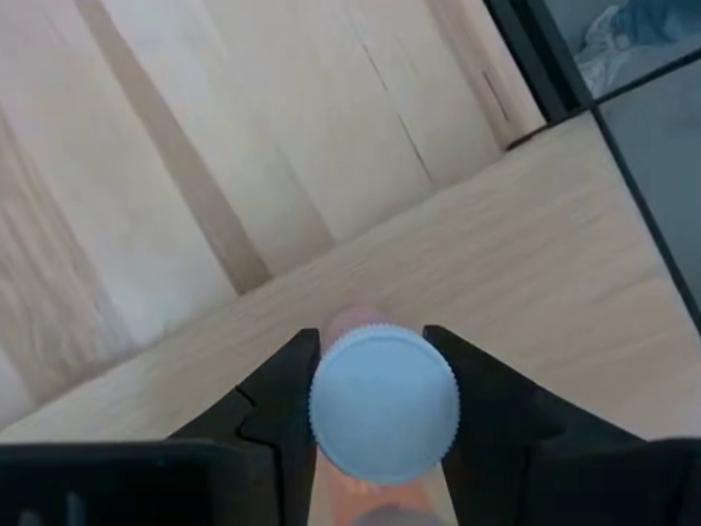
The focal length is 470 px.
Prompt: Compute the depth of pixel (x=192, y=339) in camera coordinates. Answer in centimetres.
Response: 13.8 centimetres

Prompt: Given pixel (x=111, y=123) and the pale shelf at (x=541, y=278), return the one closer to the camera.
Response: the pale shelf at (x=541, y=278)

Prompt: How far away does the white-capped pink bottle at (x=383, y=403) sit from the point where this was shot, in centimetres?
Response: 7.8 centimetres

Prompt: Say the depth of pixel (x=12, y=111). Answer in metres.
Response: 0.173 metres

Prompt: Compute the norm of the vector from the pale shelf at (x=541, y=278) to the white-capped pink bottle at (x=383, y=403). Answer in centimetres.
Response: 8.9 centimetres

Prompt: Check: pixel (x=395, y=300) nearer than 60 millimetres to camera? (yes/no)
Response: no

